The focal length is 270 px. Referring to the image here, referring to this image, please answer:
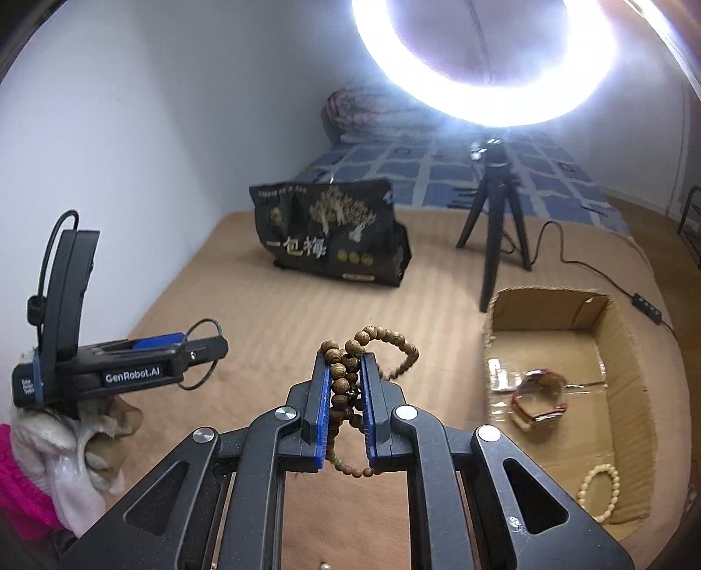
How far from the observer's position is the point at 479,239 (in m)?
0.401

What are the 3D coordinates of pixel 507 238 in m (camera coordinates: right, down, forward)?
(0.268, -0.087, 0.382)

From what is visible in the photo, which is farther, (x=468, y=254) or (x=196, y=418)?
(x=468, y=254)

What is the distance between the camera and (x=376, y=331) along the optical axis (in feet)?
0.424

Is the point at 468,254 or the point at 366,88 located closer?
the point at 468,254

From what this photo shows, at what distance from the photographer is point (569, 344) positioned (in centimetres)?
22.8

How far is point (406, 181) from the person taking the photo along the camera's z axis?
2.049ft

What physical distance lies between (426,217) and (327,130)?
79.3cm

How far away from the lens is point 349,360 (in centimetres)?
11.5

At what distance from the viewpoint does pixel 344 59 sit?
95.6 cm

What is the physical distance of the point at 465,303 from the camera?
0.321 m

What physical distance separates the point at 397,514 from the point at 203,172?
727 millimetres

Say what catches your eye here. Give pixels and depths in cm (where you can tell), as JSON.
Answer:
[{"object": "lit ring light", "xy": [486, 62]}, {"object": "cardboard box", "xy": [622, 334]}, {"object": "cream bead bracelet", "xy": [600, 487]}, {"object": "watch", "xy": [539, 398], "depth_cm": 20.3}, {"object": "long brown wooden bead necklace", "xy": [341, 381]}, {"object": "black printed bag", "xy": [333, 237], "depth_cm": 36.5}]

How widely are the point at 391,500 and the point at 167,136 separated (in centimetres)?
72.5

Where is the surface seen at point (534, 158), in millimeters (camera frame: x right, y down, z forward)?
(632, -442, 653)

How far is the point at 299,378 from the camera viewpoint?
0.296 meters

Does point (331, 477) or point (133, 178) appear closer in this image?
point (331, 477)

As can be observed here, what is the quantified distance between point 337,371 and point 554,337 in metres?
0.281
